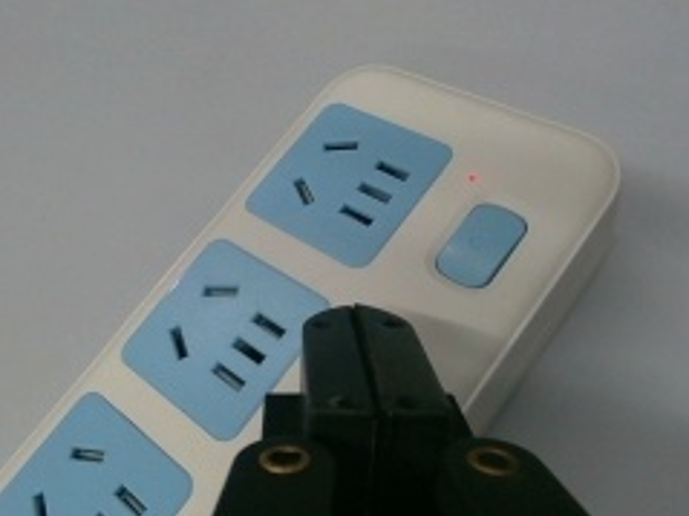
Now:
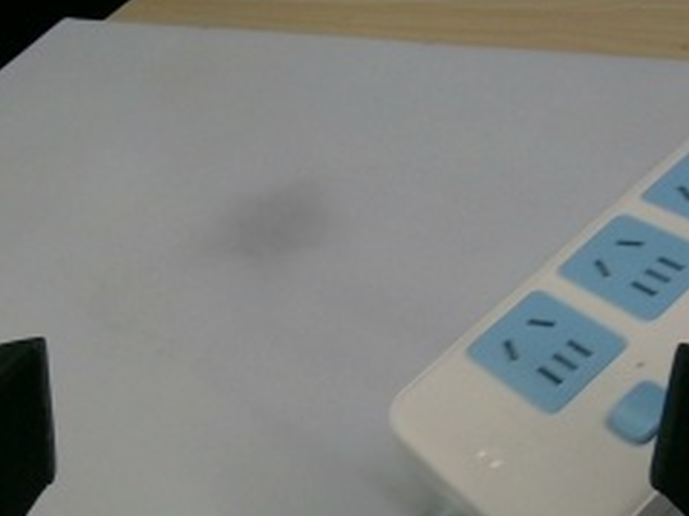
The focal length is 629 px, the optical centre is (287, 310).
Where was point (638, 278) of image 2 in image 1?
[223, 356]
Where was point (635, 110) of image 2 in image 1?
[305, 29]
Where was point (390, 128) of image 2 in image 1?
[15, 87]
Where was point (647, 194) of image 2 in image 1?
[254, 197]
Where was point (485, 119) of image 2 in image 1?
[127, 62]
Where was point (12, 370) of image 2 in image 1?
on the gripper
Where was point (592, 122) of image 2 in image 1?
[253, 53]
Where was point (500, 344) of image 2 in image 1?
[29, 501]
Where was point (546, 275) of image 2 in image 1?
[106, 362]
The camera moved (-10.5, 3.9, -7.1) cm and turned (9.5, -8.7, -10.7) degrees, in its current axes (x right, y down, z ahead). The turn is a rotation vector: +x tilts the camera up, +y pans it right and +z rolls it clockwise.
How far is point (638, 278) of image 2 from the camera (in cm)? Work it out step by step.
In image 1: (223, 356)
Lens distortion: small
Corrected for the turn = (223, 356) rotated by (-9.5, 8.7, 10.7) degrees = (301, 458)
Shift in x = 301 - 638 = -337 px
Pixels from centre = 301 - 287 = 14 px
Depth = (focal length * move right - pixels from centre * move ahead) / shift = (629 * (-10.5) - 14 * (-7.1)) / (-337) = (-6604.5 - (-99.4)) / (-337) = -6505.1 / (-337) = 19.3 cm
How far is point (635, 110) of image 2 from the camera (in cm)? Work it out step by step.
In image 1: (305, 29)
Lens distortion: small
Corrected for the turn = (305, 29) rotated by (-9.5, 8.7, 10.7) degrees = (439, 158)
Shift in x = 439 - 635 = -196 px
Pixels from centre = 439 - 287 = 152 px
Depth = (focal length * move right - pixels from centre * move ahead) / shift = (629 * (-10.5) - 152 * (-7.1)) / (-196) = (-6604.5 - (-1079.2)) / (-196) = -5525.3 / (-196) = 28.2 cm
